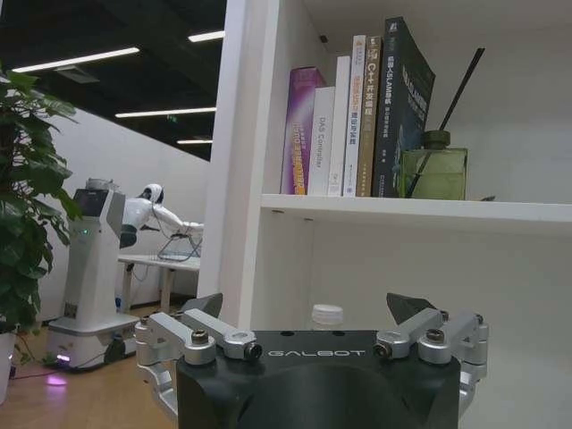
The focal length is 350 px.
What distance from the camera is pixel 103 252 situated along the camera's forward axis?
2.47 meters

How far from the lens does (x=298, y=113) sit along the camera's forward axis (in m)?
0.53

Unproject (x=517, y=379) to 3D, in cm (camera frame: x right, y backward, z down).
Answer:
(36.3, -54.1, 25.0)

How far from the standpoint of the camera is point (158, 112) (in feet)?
22.61

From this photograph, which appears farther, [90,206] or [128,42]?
[128,42]

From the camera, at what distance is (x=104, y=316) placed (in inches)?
99.35

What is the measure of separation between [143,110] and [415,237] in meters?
7.45

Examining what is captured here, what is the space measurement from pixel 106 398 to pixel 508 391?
219.7 cm

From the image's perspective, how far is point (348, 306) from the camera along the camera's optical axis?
2.135 feet

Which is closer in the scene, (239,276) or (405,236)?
(405,236)

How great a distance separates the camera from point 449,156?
48.5cm

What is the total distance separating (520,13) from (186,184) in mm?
4763

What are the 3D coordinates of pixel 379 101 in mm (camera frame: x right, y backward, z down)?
(128, -473, -158)

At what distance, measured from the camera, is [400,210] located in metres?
0.40

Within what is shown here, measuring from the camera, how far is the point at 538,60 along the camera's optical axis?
565 mm

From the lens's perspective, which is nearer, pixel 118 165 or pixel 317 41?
pixel 317 41

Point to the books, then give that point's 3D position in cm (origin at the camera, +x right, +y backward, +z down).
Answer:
(358,115), at (10.2, -48.1, -14.1)

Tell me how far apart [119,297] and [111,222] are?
1.41 m
